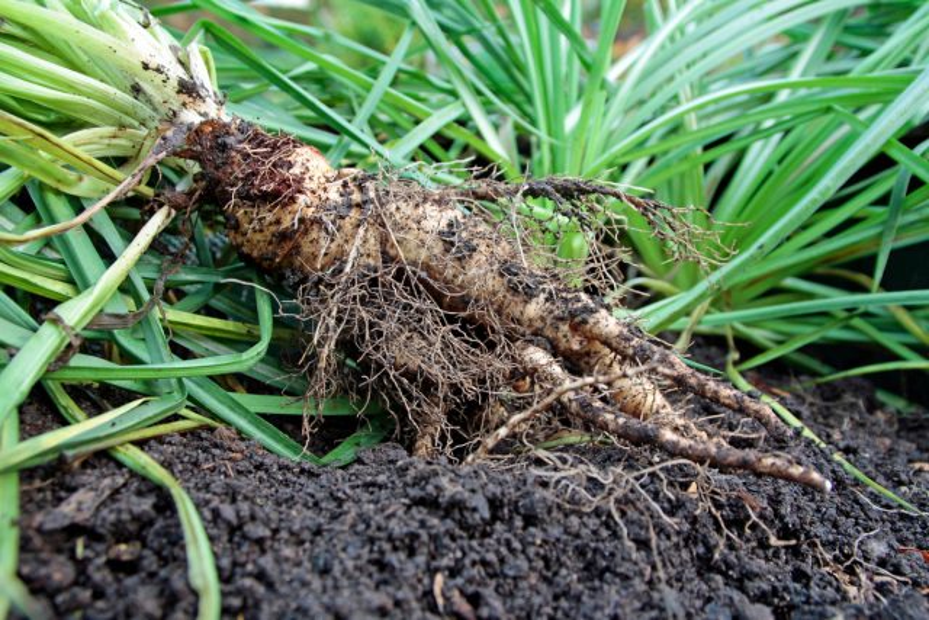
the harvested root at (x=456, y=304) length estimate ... 8 in
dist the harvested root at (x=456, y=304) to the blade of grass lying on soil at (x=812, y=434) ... 4 in
